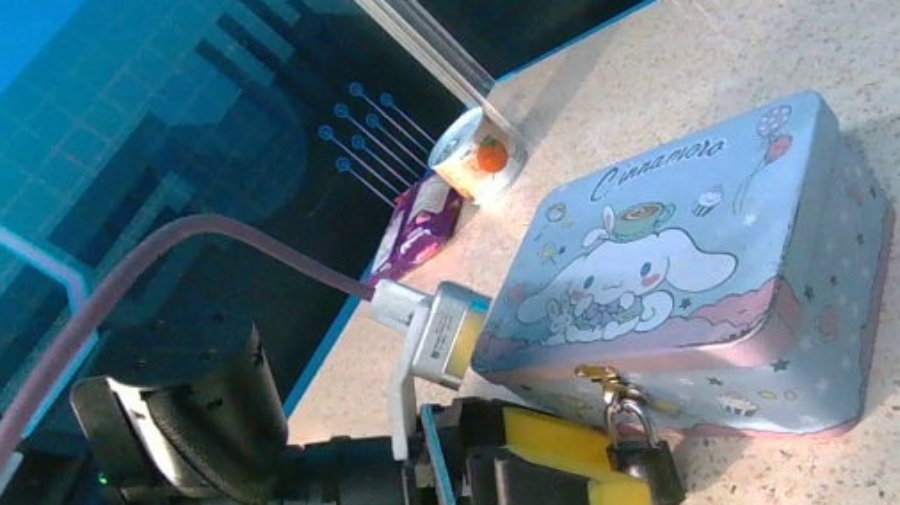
[request] I need the width of the pale blue cartoon tin @ 680,256. Roughly is fine.
[reply] Approximately 18 cm
